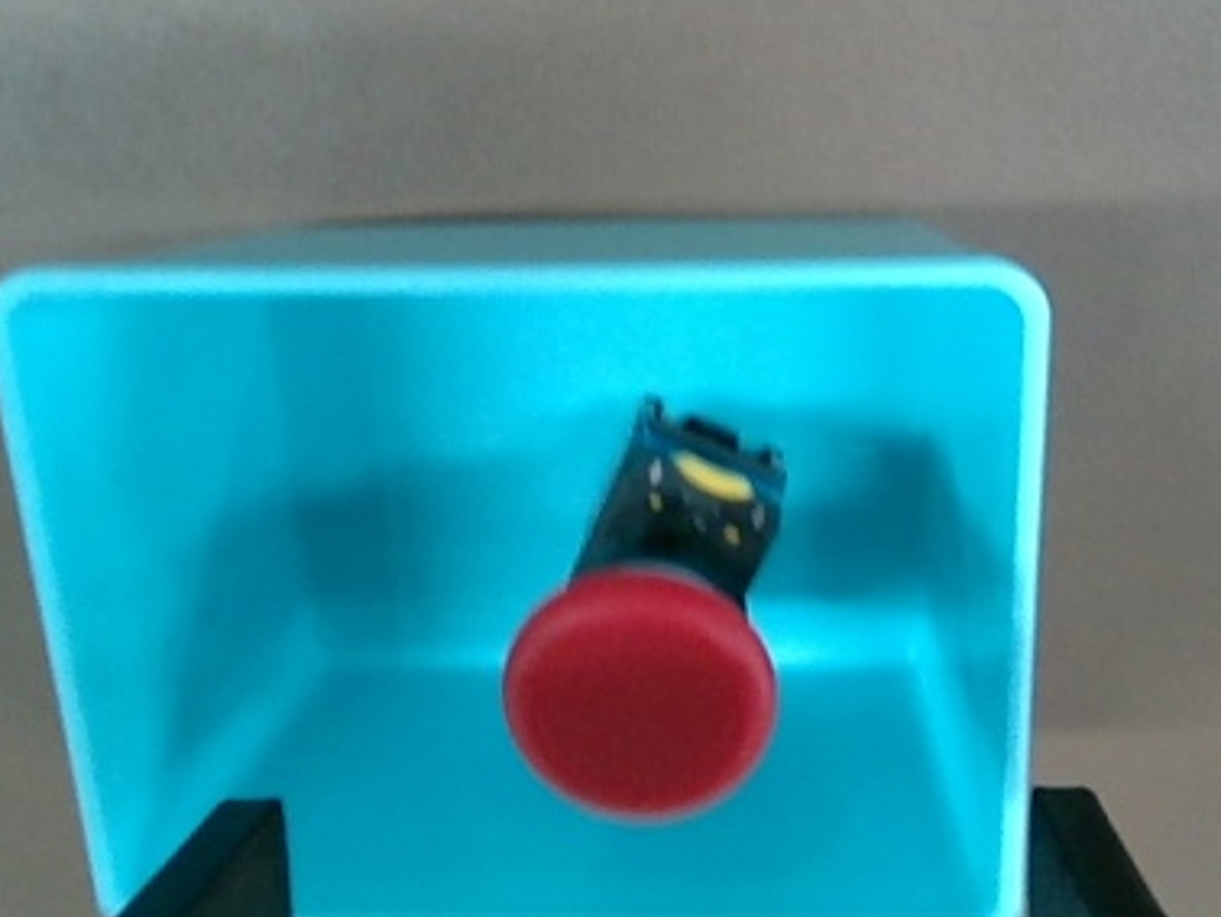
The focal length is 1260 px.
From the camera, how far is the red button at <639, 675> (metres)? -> Around 0.171 metres.
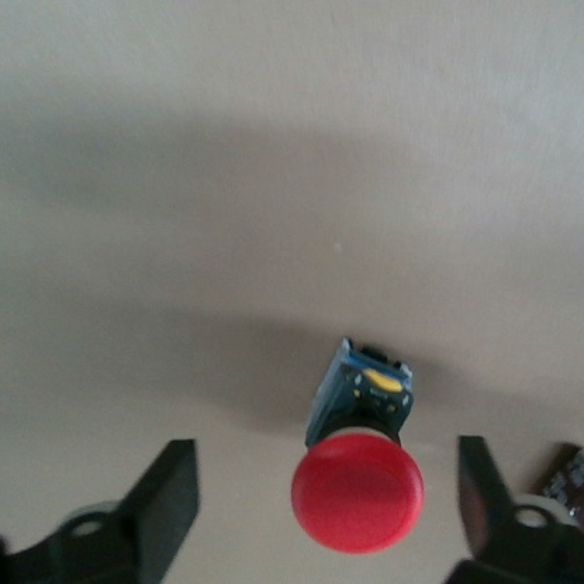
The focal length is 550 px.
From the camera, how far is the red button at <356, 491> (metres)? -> Around 0.154 metres.
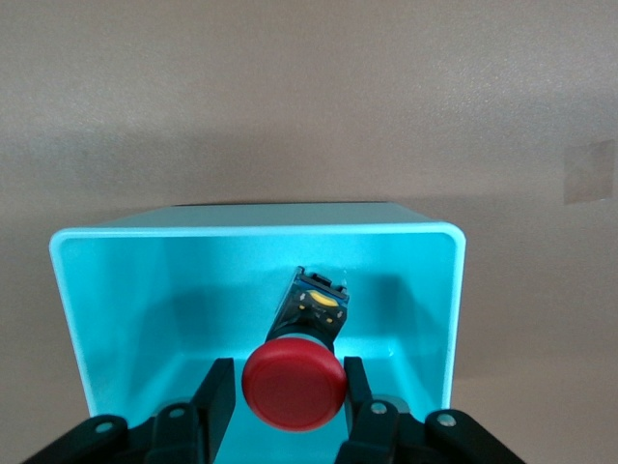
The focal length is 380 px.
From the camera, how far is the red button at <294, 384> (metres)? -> Around 0.132 metres.
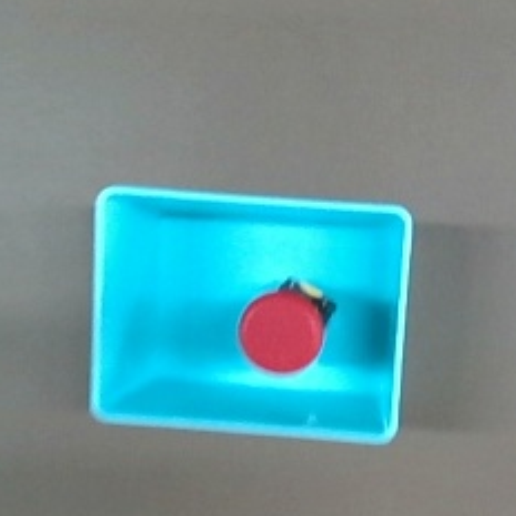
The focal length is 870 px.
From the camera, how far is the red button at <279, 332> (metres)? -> Around 0.386 metres.
